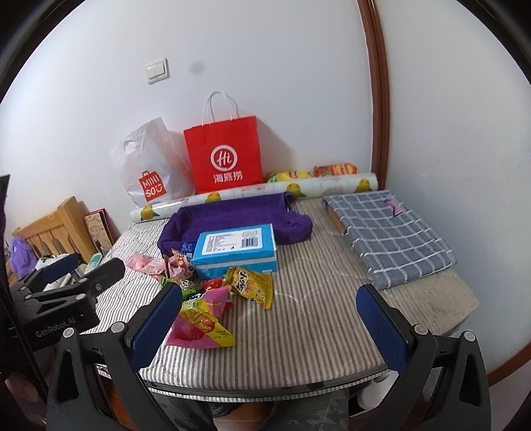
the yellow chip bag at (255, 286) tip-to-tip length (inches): 3.2
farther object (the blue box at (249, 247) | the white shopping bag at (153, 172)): white shopping bag
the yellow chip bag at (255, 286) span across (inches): 1.8
